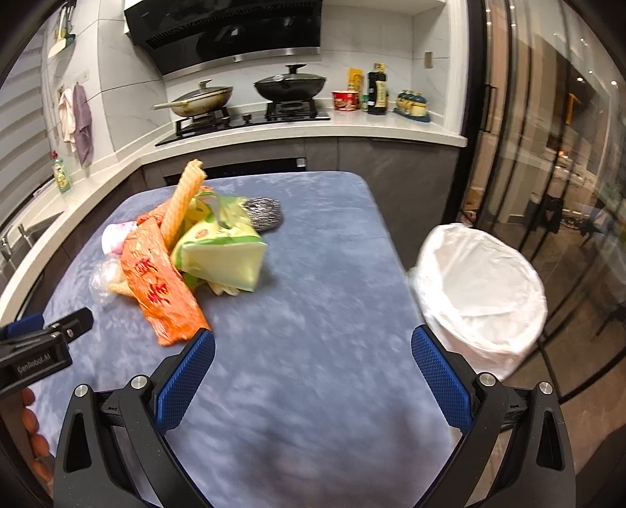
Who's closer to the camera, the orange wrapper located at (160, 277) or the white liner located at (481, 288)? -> the orange wrapper
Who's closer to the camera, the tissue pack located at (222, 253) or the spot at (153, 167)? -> the tissue pack located at (222, 253)
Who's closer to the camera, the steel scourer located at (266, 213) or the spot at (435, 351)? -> the spot at (435, 351)
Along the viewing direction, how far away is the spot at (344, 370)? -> 8.9 in
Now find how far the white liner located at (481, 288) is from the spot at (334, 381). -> 15.9 in
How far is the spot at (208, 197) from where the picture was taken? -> 10.4 in
